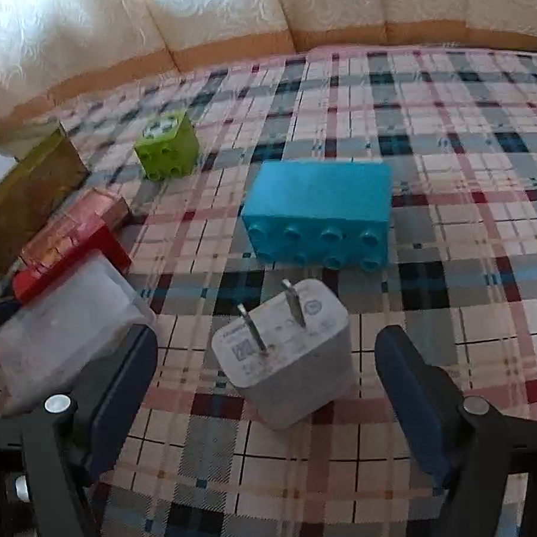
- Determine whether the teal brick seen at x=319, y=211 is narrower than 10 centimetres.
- yes
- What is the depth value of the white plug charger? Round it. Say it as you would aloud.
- nine centimetres
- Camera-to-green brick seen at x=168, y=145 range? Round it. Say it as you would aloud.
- twenty-three centimetres
